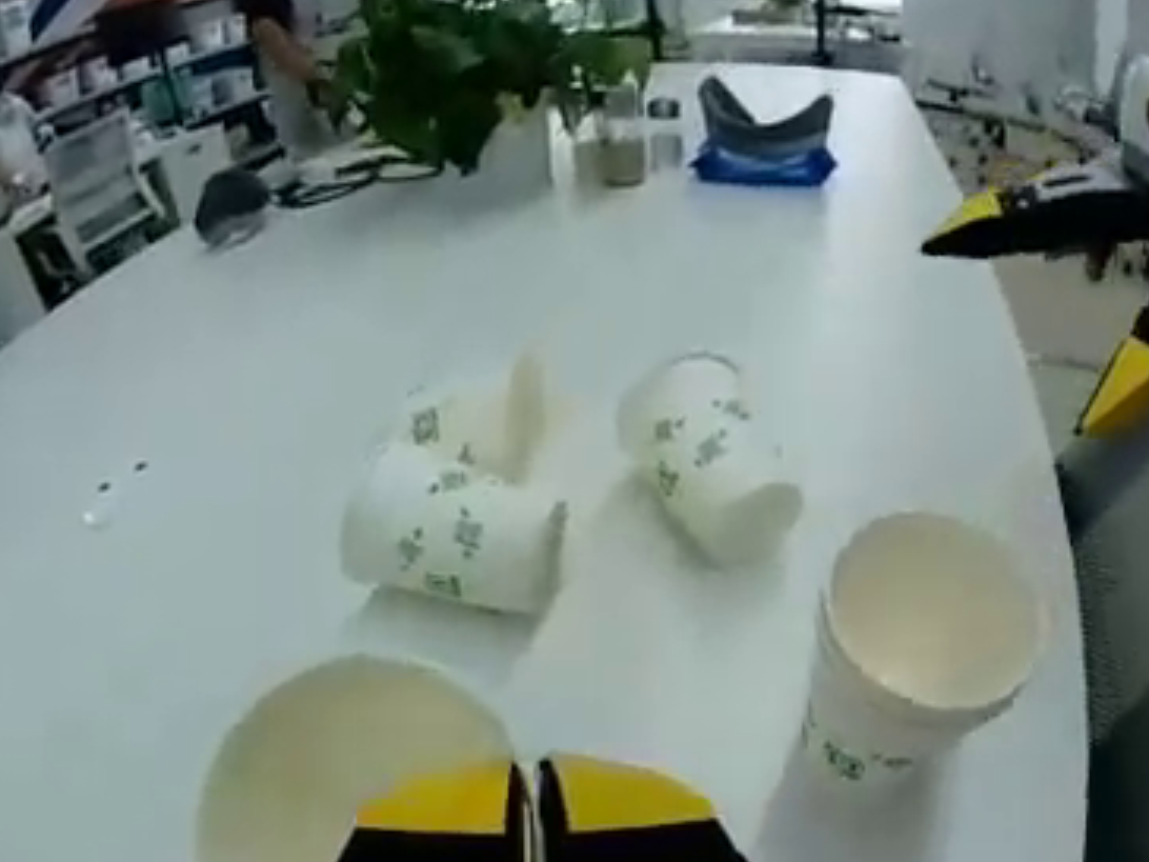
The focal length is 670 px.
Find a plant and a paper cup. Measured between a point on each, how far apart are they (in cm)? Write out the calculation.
Plant: at (434, 67), depth ≈ 62.5 cm
Paper cup: at (434, 525), depth ≈ 27.7 cm
Difference in the image plane ≈ 43.7 cm
Depth difference = 62.5 − 27.7 = 34.8 cm
Straight-line distance = √(difference in the image plane² + depth difference²) = √(43.7² + 34.8²) = 55.9 cm
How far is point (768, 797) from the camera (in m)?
0.21
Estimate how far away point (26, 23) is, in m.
3.08
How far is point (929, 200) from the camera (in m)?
0.65
